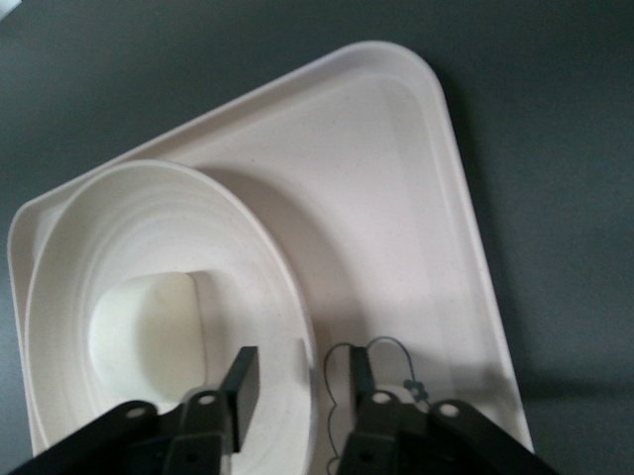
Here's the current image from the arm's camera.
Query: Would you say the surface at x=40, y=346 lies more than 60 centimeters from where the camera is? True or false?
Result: false
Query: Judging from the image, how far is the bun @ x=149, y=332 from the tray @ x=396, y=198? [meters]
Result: 0.121
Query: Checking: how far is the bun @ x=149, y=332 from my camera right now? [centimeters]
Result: 16.7
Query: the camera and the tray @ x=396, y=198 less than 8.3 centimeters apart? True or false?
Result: false
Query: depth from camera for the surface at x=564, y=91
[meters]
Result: 0.136
